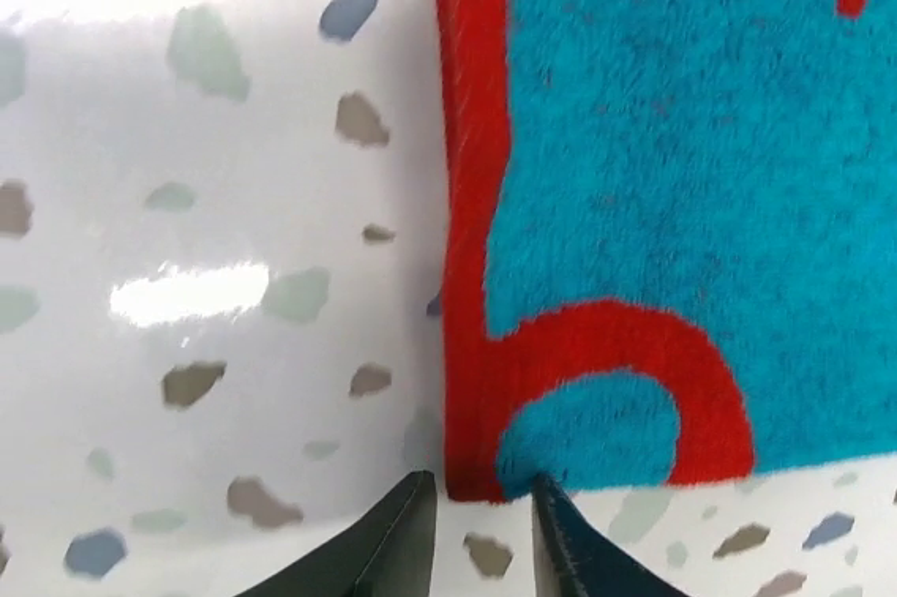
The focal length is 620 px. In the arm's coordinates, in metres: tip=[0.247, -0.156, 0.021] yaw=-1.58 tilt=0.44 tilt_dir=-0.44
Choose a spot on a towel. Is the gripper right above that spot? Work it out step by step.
Towel: at (728, 256)
Where the gripper would land: (481, 485)
Gap right in the image ≈ 0.054 m
Gap up in the image ≈ 0.054 m
Image right, in the arm's axes = (cos(yaw), sin(yaw)) = (cos(-1.58), sin(-1.58)) = (-0.009, -1.000)
Image up, in the arm's axes = (-sin(yaw), cos(yaw)) = (1.000, -0.009)
Move = gap right · image right + gap up · image up = 0.054 · (-0.009, -1.000) + 0.054 · (1.000, -0.009) = (0.054, -0.054) m
Target = tip + move = (0.247, -0.156) + (0.054, -0.054) = (0.301, -0.210) m
Distance to move = √(0.054² + (-0.054)²) = 0.076 m
Lined up (within 0.02 m)? 0.076 ≥ 0.02, so no
